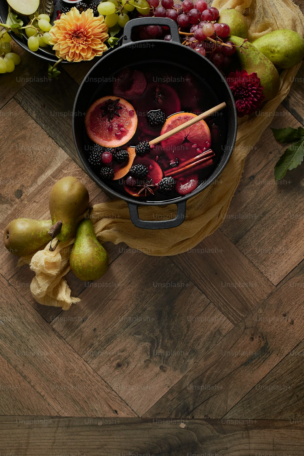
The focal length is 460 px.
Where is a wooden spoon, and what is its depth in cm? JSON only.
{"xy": [164, 136], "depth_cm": 66.4}
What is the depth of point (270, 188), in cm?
74.3
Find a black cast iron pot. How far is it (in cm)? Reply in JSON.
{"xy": [156, 55], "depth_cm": 69.4}
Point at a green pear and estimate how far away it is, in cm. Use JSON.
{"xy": [68, 205], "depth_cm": 68.3}
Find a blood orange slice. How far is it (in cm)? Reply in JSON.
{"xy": [111, 122], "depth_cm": 68.6}
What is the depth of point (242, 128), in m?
0.71
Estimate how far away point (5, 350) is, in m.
0.74
